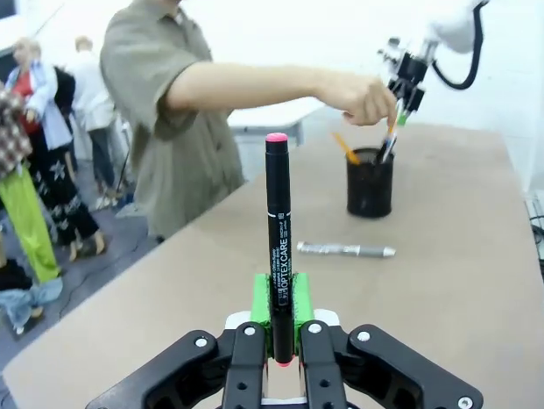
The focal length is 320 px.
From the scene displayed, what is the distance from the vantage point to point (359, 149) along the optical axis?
52.7 cm

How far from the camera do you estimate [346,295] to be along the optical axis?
36.7 centimetres

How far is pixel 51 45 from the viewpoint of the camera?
2859 millimetres

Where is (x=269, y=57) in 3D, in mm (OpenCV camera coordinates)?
(-17, -985, 1979)

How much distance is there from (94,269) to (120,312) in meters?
1.866

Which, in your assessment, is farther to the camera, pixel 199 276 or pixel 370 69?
pixel 370 69

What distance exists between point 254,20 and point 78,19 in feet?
6.911

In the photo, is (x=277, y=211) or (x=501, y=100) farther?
(x=501, y=100)

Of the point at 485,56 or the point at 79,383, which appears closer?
the point at 79,383

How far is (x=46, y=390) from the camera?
26.5 cm

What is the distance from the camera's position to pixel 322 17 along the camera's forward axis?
1662 millimetres

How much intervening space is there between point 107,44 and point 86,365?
57.6cm

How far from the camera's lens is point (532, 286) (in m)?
0.303

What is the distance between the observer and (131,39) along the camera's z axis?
0.522 m

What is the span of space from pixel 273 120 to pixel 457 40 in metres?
0.704

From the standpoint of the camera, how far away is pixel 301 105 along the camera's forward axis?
127.9 cm

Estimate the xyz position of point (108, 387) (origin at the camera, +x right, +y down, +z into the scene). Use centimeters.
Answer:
(-18.3, 20.4, 28.0)

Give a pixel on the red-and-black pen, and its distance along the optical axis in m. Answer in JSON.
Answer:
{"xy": [279, 247], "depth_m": 0.120}
